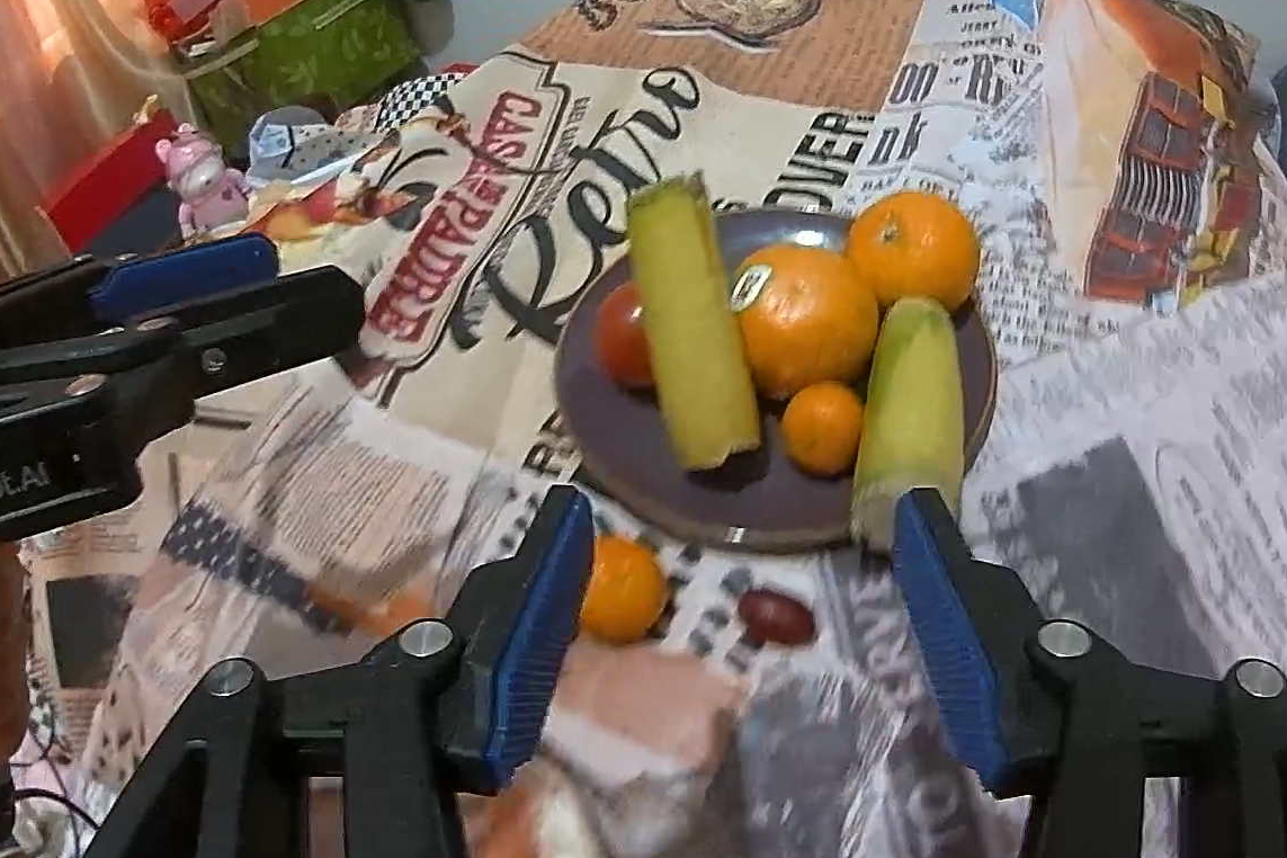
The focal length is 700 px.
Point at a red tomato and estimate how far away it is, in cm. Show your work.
Location: (624, 355)
Edge pixels: (612, 291), (629, 387)
Size in the image = √((629 - 612)² + (387 - 291)²) = 97 px
Real size ≈ 4.1 cm
Distance from the camera = focal length · real size / size in the image = 700 · 4.1 / 97 = 29.6 cm
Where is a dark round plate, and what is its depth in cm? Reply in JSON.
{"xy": [761, 502], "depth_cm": 26.0}
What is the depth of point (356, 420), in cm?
32.2
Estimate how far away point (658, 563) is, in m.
0.231
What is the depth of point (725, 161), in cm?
44.9
